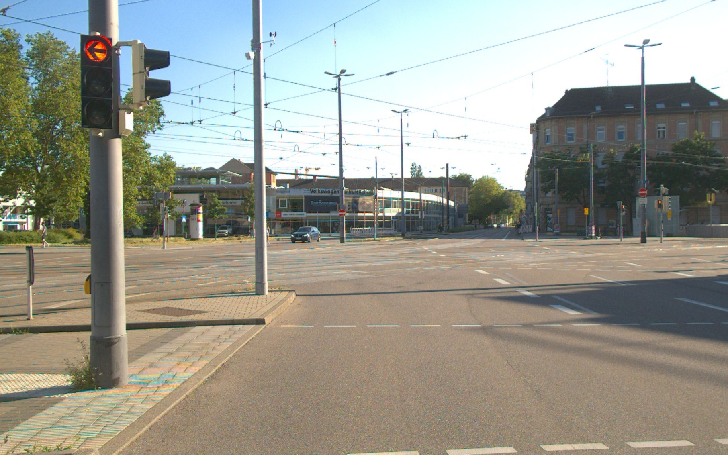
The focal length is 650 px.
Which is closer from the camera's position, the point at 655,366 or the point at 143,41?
the point at 143,41

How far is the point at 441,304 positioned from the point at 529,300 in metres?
2.27

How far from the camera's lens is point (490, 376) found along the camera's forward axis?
705 cm

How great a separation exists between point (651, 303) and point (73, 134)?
60144 mm

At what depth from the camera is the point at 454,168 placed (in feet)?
160

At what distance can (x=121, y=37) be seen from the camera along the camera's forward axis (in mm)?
6260

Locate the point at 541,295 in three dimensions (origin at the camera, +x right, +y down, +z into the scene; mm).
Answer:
(4168, 1531, 15162)

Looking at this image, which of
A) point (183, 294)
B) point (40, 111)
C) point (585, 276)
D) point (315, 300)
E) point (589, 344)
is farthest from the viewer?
point (40, 111)

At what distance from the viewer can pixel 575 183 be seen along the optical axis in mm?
79279

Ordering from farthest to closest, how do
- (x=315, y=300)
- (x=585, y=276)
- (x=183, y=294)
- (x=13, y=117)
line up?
1. (x=13, y=117)
2. (x=585, y=276)
3. (x=183, y=294)
4. (x=315, y=300)

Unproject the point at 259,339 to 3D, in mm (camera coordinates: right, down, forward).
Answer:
(-1434, 1461, 8921)

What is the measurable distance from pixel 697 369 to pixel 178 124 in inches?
857

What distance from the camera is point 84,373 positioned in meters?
6.27

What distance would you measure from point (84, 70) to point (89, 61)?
0.10m

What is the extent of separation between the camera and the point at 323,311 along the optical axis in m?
12.1

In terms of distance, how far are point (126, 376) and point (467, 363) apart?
144 inches

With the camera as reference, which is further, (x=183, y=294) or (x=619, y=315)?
(x=183, y=294)

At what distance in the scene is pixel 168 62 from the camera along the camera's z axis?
6380 mm

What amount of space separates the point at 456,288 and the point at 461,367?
952cm

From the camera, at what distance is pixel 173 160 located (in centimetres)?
8005

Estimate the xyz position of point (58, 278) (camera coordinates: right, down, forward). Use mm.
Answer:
(-9450, 1518, 20282)

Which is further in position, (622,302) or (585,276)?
(585,276)

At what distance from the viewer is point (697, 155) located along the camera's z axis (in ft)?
249
